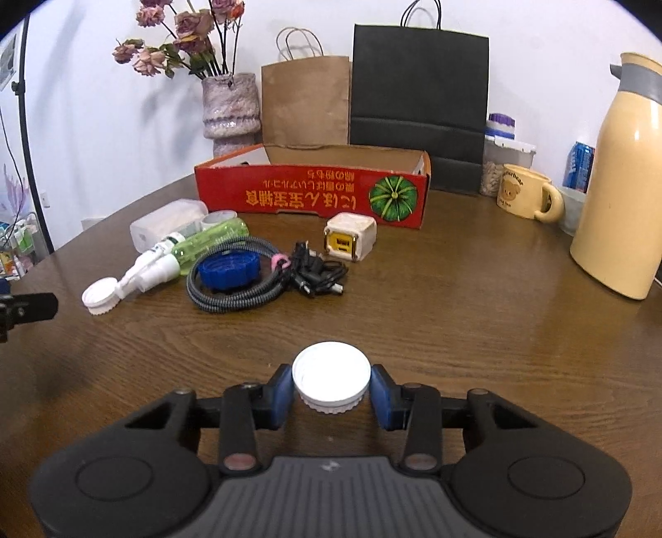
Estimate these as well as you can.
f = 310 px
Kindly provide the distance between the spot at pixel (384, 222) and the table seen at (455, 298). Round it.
around 16 cm
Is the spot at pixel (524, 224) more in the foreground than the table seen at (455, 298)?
nope
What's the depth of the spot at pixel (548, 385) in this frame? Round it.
around 17 cm
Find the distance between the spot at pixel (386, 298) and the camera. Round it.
around 25 cm
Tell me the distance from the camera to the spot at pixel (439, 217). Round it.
around 41 cm
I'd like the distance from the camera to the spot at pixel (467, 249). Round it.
around 33 cm
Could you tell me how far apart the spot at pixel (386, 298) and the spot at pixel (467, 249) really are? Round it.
around 15 cm
